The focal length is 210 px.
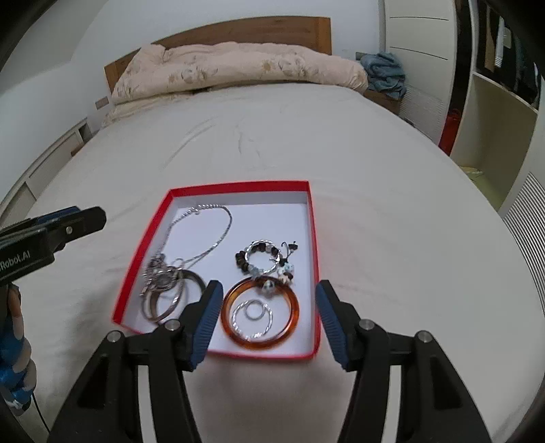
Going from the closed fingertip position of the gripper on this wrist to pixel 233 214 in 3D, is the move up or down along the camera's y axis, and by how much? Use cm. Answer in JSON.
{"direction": "up", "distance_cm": 5.7}

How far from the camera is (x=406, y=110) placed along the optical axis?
3.597ft

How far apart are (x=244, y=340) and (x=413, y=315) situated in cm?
17.6

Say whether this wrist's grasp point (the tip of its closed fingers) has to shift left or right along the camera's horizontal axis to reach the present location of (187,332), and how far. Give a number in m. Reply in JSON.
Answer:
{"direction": "left", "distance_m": 0.034}

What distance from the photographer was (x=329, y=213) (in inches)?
10.88

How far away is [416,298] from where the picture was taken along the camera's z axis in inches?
7.20

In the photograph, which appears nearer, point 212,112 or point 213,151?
point 213,151

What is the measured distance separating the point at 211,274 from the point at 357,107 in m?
0.752

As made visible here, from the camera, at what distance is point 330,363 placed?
0.154 metres

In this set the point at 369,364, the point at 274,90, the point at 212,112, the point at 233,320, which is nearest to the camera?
the point at 369,364

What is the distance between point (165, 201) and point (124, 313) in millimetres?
164

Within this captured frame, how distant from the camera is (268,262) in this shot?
0.750 feet

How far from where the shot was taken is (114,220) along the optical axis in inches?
12.15

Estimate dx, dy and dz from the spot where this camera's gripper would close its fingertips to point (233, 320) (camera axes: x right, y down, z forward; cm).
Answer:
(-3.5, 5.0, 5.4)

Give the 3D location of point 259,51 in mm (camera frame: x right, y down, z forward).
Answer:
(-61, -1070, 925)

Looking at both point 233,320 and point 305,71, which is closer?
point 233,320

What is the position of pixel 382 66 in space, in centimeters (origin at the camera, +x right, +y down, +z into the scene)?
(79.5, -113.8, 96.9)

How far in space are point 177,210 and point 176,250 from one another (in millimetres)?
78

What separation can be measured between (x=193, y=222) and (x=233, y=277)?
0.111m

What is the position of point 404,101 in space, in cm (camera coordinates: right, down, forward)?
(98.8, -93.9, 107.9)

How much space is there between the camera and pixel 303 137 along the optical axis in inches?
17.52

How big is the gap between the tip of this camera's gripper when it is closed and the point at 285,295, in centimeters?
7.2

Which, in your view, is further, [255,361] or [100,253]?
[100,253]

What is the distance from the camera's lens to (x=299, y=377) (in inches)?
5.85

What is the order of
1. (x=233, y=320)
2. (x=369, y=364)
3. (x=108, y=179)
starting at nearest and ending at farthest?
(x=369, y=364) → (x=233, y=320) → (x=108, y=179)

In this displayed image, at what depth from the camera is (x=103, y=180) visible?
42.8 cm

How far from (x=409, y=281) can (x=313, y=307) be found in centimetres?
12.2
